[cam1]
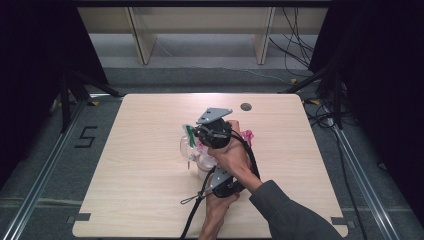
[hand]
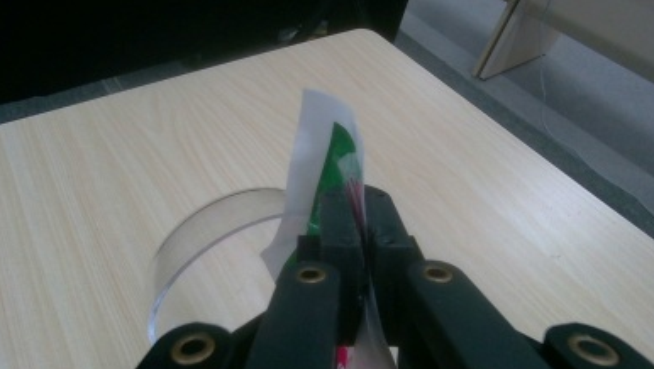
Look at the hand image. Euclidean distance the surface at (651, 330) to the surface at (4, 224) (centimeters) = 54.7
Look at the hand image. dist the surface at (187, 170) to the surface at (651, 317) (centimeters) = 43.7
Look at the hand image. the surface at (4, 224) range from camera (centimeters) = 29.2
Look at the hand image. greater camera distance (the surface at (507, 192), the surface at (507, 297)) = surface at (507, 192)
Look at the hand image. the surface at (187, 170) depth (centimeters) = 35.4
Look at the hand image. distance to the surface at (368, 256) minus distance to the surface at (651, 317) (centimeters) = -24.1
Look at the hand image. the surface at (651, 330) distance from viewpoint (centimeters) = 31.6
